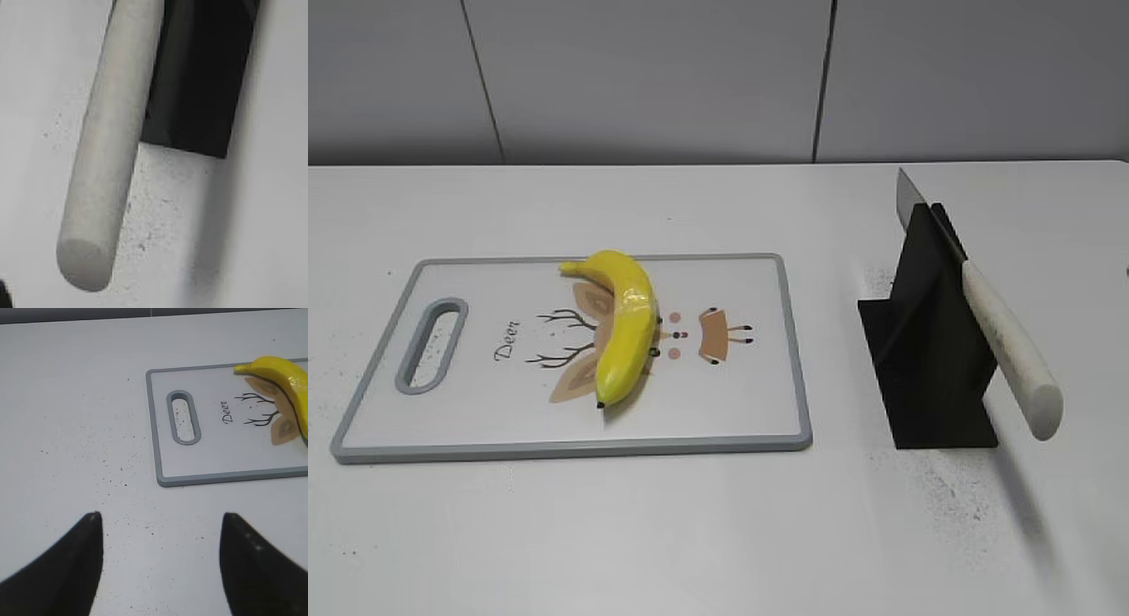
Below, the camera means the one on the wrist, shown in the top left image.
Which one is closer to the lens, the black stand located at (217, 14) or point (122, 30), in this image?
point (122, 30)
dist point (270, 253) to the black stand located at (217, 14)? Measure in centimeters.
13.2
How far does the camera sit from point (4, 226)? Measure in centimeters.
36.7
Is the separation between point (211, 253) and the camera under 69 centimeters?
Yes.
